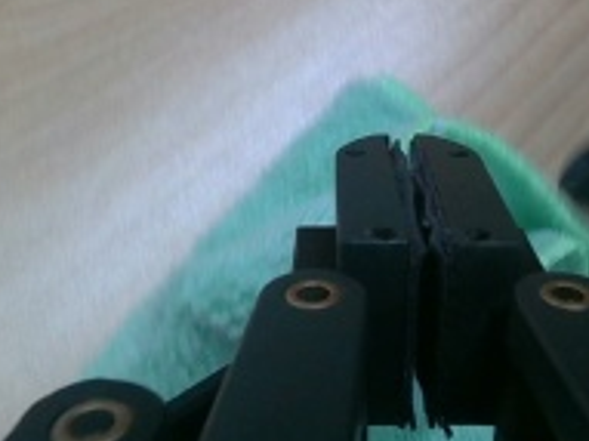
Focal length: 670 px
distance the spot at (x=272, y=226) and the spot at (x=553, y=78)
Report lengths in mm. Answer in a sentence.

The real-world distance between the spot at (x=272, y=226) and the spot at (x=553, y=78) is approximately 104 mm.

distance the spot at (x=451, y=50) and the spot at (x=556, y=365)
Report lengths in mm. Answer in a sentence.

The real-world distance between the spot at (x=451, y=50) and the spot at (x=556, y=365) is approximately 160 mm.

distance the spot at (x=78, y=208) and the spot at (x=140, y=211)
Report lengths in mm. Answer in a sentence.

The real-world distance between the spot at (x=78, y=208) and the spot at (x=140, y=211) is approximately 16 mm.

